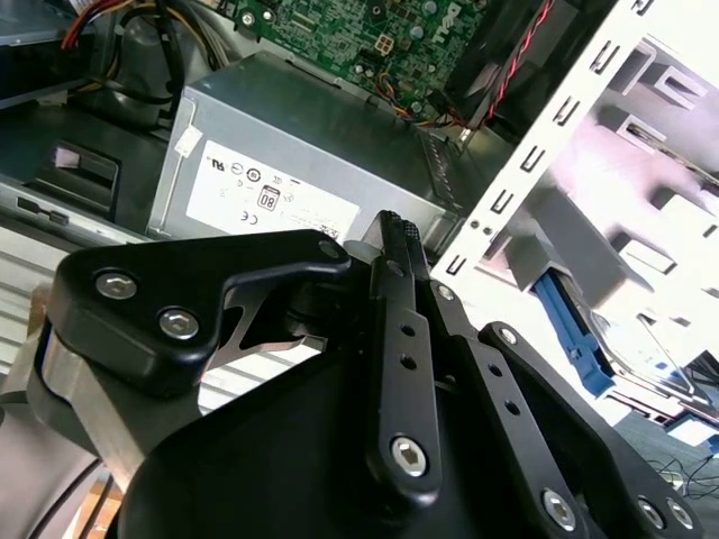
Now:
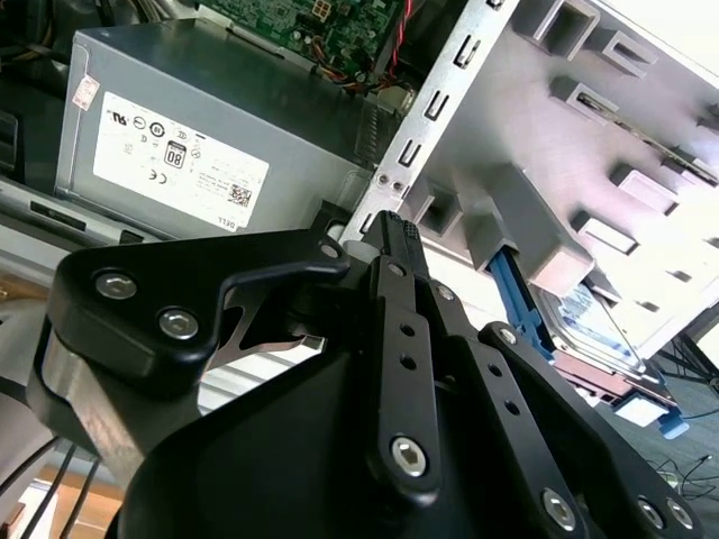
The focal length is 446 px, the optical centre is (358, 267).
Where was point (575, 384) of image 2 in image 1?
[630, 406]
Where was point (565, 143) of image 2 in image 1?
[610, 168]
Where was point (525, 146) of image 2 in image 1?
[570, 172]
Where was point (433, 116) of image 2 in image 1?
[528, 168]
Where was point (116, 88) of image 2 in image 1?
[217, 137]
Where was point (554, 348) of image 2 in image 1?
[613, 373]
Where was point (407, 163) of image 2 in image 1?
[498, 210]
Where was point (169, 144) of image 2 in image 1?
[263, 188]
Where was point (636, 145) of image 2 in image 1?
[679, 171]
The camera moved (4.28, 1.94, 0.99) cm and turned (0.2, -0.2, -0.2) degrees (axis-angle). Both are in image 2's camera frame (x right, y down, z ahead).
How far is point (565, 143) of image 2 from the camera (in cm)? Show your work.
Same point in image 1: (610, 168)
Lens distortion: small
Corrected for the turn = (610, 168) rotated by (-0.2, 0.2, 0.2) degrees = (612, 170)
Parallax in x = 612 - 565 = 47 px
Pixels from centre = 612 - 358 = 254 px
Depth = (focal length · move right - pixels from centre · move ahead) / parallax = (446 · 4.28 - 254 · 0.99) / 47 = (1908.88 - 251.46) / 47 = 1657.42 / 47 = 35.3 cm
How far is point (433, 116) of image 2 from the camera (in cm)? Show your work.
Same point in image 1: (528, 168)
Lens distortion: small
Corrected for the turn = (528, 168) rotated by (-0.2, 0.2, 0.2) degrees = (530, 170)
Parallax in x = 530 - 433 = 97 px
Pixels from centre = 530 - 358 = 172 px
Depth = (focal length · move right - pixels from centre · move ahead) / parallax = (446 · 4.28 - 172 · 0.99) / 97 = (1908.88 - 170.28) / 97 = 1738.6 / 97 = 17.9 cm
